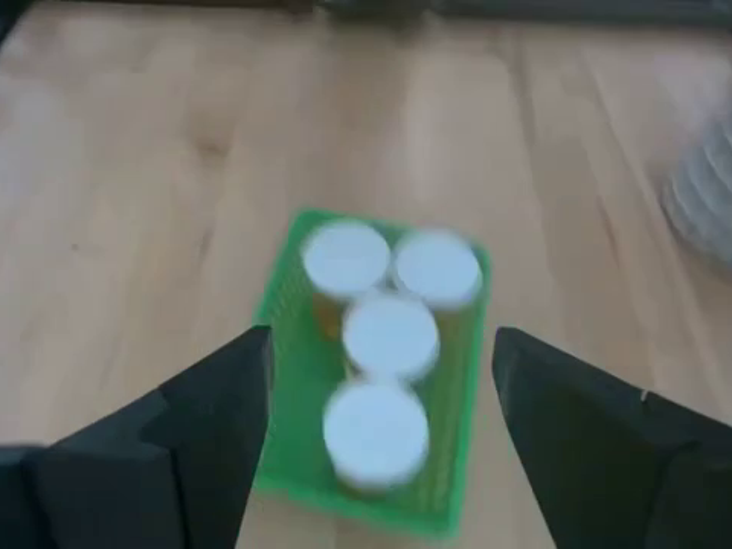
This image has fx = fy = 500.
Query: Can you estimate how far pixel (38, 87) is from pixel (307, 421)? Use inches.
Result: 14.7 inches
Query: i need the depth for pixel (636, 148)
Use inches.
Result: 16.4 inches
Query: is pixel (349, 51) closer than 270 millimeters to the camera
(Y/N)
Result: N
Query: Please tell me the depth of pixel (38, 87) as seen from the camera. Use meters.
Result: 0.408 meters
